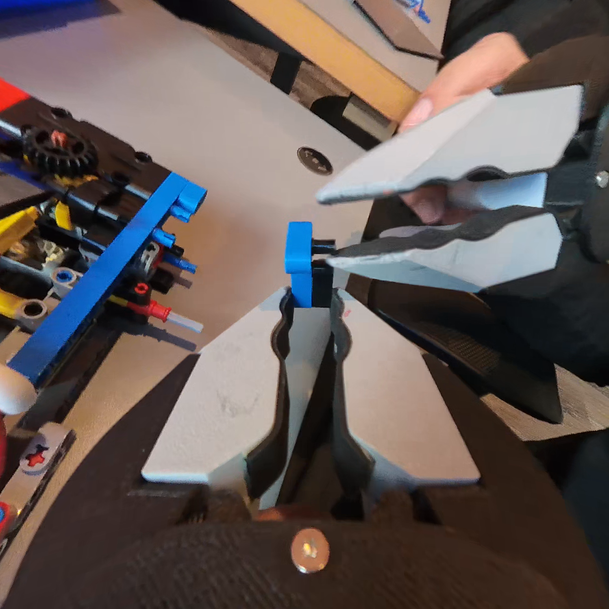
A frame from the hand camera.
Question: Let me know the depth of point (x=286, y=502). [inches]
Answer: Approximately 5.5 in.

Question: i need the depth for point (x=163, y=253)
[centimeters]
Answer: Point (x=163, y=253) sits about 15.6 cm away.

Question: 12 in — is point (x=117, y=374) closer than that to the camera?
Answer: Yes.

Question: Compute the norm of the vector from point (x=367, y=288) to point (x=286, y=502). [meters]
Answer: About 0.153 m.

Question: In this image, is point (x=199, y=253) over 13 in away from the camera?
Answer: No.

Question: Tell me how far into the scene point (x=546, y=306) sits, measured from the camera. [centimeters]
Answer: 27.8 cm, roughly.

